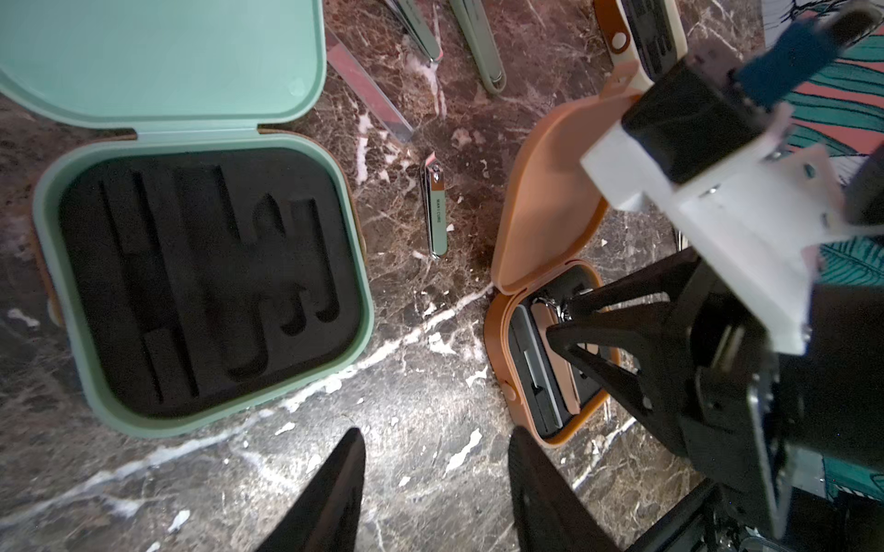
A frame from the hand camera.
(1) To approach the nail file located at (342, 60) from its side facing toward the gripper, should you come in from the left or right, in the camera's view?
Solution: Right.
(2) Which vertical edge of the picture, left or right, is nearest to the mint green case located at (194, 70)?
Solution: Left.
